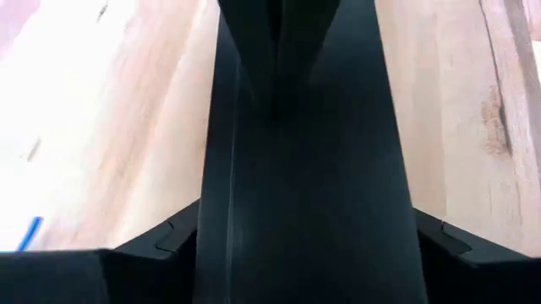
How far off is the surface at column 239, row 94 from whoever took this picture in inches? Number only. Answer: 3.1
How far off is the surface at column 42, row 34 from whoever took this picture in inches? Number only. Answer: 7.0
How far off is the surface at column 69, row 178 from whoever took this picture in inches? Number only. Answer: 5.0
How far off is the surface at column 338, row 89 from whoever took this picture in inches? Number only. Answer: 3.0
